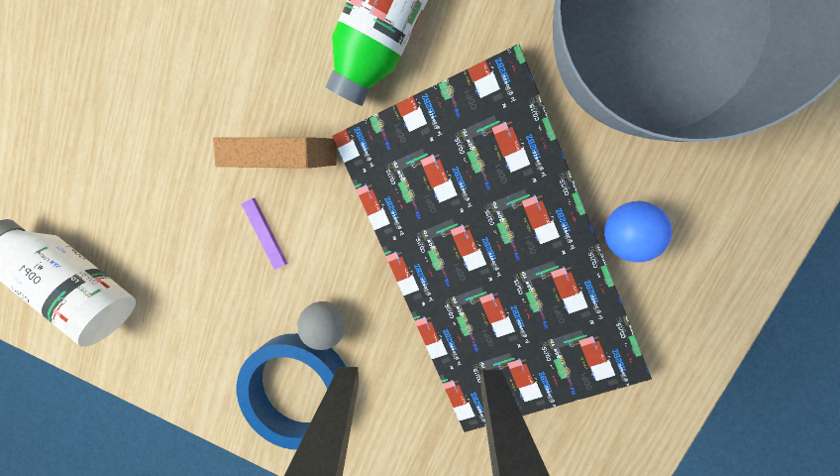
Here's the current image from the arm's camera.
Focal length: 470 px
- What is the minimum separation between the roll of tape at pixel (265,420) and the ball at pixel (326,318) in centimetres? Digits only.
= 0.5
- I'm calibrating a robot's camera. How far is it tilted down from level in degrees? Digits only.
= 74
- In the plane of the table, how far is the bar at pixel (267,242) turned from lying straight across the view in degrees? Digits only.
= 64
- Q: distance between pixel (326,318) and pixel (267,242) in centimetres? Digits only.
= 8.7
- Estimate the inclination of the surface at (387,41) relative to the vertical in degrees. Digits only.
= 43
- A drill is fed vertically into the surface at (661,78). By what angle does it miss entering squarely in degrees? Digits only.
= 0
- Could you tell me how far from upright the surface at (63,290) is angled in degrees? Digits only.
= 51
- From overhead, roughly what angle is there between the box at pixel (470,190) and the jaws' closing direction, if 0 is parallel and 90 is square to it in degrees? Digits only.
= 65
